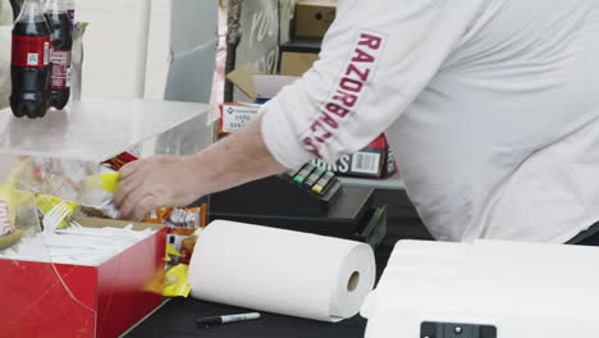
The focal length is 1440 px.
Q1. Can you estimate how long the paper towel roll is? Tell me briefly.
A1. Somewhere around 1.0 feet.

